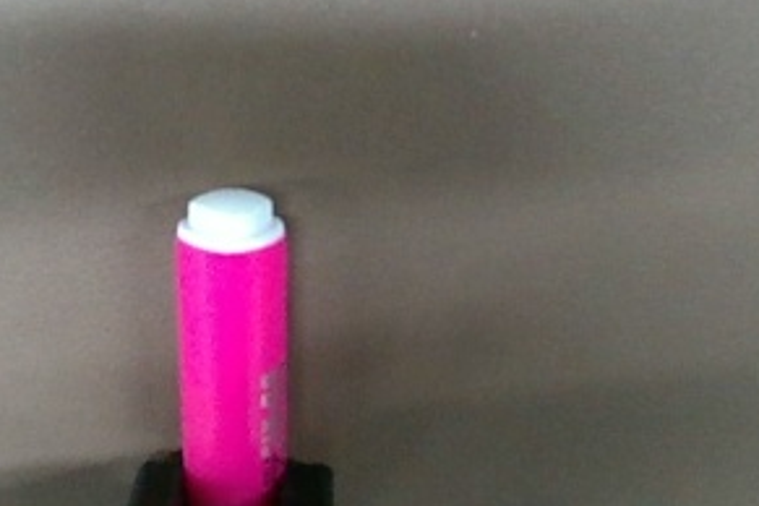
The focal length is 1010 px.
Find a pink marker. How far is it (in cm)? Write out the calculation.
Position in the image: (230, 238)
Opposite edges: (186, 473), (280, 473)
Size in the image = 280 - 186 = 94 px
Real size: about 1.3 cm
Depth = focal length * real size / size in the image = 1010 * 1.3 / 94 = 14.0 cm
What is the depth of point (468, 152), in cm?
14.7
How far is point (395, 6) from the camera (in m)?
0.142
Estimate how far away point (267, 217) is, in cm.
14.0
